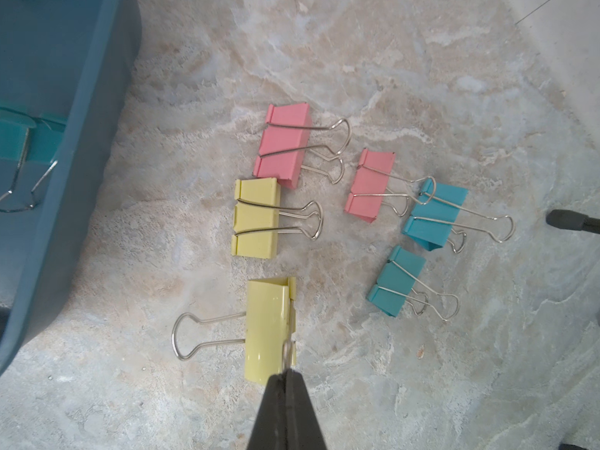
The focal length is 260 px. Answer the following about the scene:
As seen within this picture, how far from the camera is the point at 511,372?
10.74 inches

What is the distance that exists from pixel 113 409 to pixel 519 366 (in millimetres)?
371

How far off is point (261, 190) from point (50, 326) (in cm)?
15.2

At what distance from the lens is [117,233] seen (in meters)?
0.16

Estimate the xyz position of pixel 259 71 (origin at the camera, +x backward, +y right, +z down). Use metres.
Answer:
(-0.194, -0.031, -0.105)

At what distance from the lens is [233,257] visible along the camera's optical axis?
0.602 ft

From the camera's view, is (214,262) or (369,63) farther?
(369,63)

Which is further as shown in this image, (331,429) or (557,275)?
(557,275)

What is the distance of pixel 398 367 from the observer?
228 mm

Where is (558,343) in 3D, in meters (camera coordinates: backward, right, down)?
(-0.297, 0.284, 0.121)

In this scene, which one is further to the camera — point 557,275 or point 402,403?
point 557,275

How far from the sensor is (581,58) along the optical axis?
0.988 feet

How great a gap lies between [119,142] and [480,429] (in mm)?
392

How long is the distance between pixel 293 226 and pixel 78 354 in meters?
0.16

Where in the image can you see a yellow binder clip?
[265, 333]

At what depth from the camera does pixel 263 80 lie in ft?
0.64

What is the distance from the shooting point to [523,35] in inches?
11.21

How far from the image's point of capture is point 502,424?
268 mm
